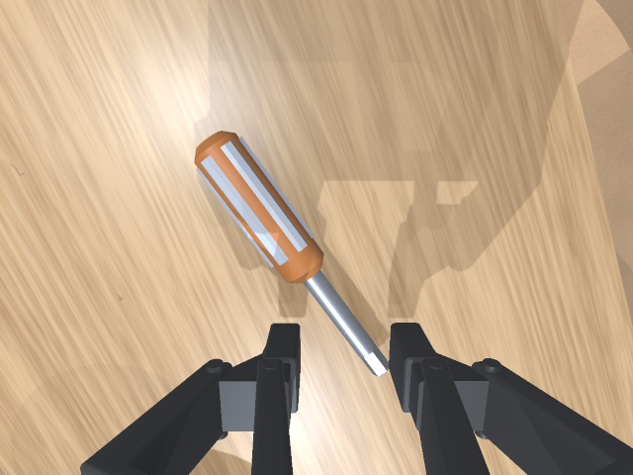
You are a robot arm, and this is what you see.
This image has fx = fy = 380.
**What's the range from the camera to the screwdriver, in meters?**
0.121

**What direction, left or right, puts the gripper in line with the screwdriver?**
left

**How far is it, along the gripper's heading, from the fingertips to pixel x=303, y=115, in meters?**
0.018

